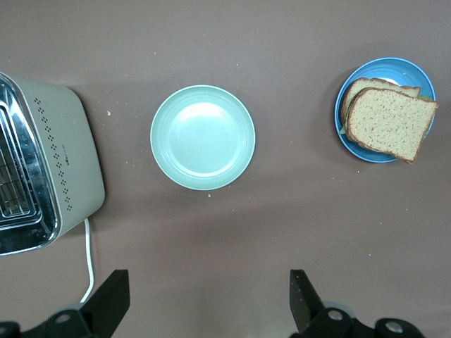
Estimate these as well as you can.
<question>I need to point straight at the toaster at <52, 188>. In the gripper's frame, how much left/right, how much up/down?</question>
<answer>To center the toaster at <52, 188> on the tool axis, the gripper moves 0.233 m to the left and 0.021 m up.</answer>
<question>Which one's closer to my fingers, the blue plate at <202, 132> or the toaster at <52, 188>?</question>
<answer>The toaster is nearer.</answer>
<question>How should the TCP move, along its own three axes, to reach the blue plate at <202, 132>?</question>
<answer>Move 0.039 m to the left, 0.107 m up and 0.380 m forward.</answer>
